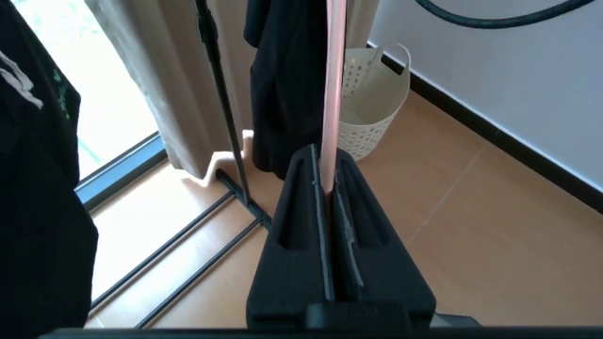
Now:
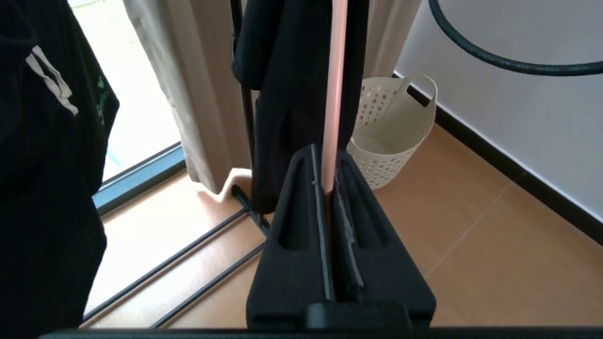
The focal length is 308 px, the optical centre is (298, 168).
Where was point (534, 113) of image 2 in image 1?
[504, 72]
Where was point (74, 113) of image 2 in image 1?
[39, 106]
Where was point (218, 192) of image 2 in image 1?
[202, 177]
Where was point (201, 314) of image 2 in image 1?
[199, 295]
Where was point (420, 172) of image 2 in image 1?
[400, 140]
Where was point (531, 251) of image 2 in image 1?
[507, 205]
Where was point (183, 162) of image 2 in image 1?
[164, 150]
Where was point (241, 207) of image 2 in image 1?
[227, 190]
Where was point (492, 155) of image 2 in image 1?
[467, 117]
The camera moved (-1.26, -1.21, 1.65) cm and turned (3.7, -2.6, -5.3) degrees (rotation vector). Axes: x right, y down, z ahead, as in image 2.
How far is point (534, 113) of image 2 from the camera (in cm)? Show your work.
Same point in image 1: (504, 72)
Lens distortion: small
With the camera's turn undone = (504, 72) rotated by (-3.7, 2.6, 5.3) degrees = (529, 111)
Shift in x = 529 - 534 = -5 px, too small to triangulate
Depth by eye ≈ 113.8 cm
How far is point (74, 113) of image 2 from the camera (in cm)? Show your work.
Same point in image 1: (39, 106)
Lens distortion: small
With the camera's turn undone = (39, 106) rotated by (-3.7, 2.6, 5.3) degrees = (71, 106)
Shift in y = 106 - 113 = -7 px, too small to triangulate
Depth by eye ≈ 43.9 cm
